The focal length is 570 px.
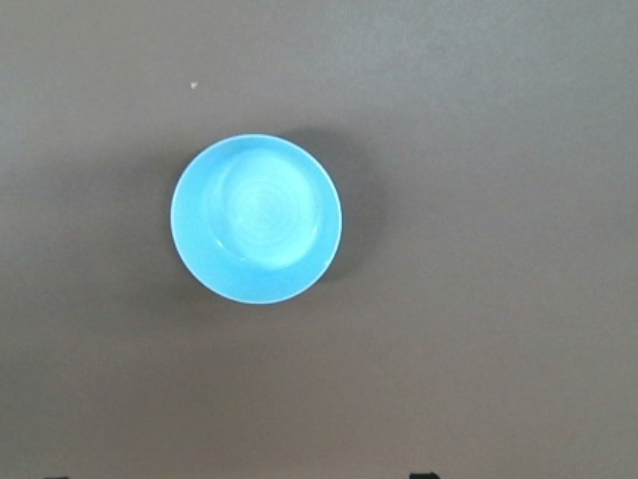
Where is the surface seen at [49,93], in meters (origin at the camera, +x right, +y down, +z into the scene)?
(-0.200, -0.108, 0.416)

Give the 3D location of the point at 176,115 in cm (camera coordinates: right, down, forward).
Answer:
(-10.5, -9.1, 41.9)

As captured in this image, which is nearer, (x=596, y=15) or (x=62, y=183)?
(x=596, y=15)

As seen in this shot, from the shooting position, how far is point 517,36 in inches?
15.80

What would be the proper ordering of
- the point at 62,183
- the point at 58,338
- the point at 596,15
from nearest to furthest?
the point at 596,15
the point at 62,183
the point at 58,338

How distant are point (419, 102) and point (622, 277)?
20.0 cm

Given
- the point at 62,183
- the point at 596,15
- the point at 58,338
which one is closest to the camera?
the point at 596,15

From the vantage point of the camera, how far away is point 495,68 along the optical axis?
406 mm

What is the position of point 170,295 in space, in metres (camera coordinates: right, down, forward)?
(-0.119, 0.045, 0.448)

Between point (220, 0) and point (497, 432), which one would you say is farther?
point (497, 432)

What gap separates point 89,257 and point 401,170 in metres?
0.251

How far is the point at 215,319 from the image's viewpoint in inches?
17.76

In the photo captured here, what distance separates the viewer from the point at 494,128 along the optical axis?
41.5cm

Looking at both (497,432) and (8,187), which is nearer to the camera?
(8,187)

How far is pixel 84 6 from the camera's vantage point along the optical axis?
402mm

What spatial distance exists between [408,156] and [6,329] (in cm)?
35.6

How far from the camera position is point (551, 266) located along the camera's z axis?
43.6cm

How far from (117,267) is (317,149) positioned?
18.3 cm

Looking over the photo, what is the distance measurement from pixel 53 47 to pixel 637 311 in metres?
0.475

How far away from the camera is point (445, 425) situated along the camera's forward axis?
467 mm

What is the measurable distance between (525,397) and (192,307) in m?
0.277

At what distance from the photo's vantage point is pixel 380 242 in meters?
0.436

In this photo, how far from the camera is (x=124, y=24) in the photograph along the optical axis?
404mm
